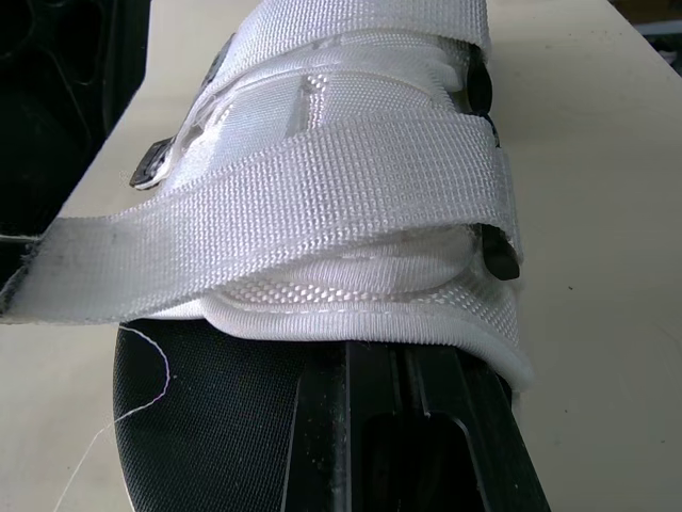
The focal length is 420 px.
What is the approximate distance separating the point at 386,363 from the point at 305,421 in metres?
0.014

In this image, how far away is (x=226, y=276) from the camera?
0.209ft

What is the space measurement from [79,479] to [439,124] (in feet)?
0.323

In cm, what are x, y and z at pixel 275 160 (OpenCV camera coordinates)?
(-1.1, -1.5, 6.9)

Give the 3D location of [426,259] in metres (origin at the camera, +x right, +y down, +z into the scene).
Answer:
(0.013, 0.001, 0.066)

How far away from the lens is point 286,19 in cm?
9.8

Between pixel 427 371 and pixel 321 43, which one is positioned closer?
pixel 427 371

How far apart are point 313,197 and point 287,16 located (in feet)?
0.195

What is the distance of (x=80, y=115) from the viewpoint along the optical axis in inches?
2.50

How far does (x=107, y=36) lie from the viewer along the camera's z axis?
64 millimetres

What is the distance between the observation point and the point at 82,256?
0.066m

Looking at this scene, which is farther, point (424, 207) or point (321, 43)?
point (321, 43)

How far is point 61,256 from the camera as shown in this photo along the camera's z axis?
6.5 centimetres

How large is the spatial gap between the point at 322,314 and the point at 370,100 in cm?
4.5

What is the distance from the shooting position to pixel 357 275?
0.211 ft

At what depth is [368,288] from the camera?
0.065 metres

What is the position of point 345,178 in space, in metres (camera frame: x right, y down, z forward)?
(0.001, -0.011, 0.065)

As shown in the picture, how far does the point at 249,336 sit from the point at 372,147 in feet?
0.124

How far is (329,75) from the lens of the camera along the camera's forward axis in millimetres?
88
